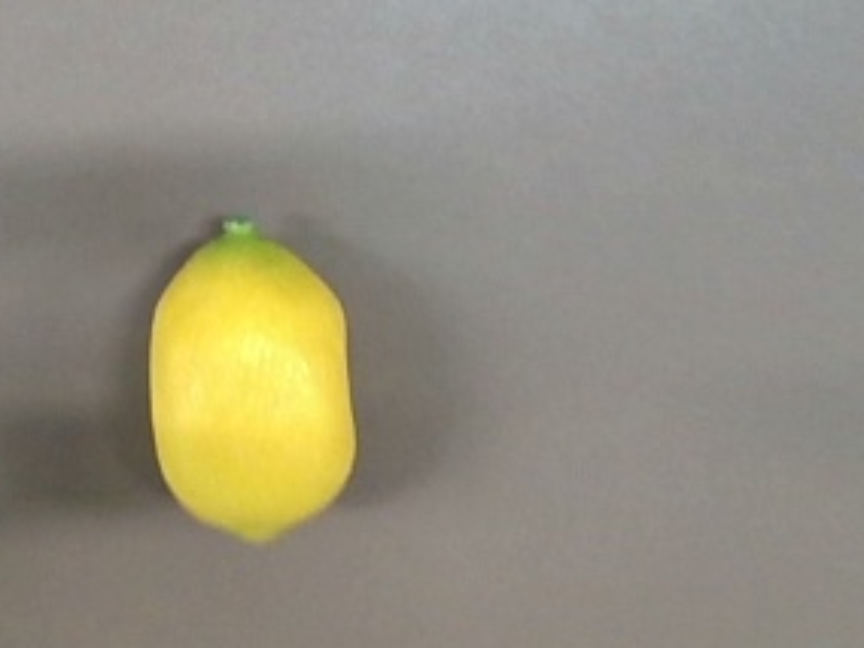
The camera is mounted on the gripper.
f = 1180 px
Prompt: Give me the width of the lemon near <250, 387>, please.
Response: 54mm

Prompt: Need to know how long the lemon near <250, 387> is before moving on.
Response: 90mm

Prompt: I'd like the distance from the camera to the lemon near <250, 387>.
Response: 305mm

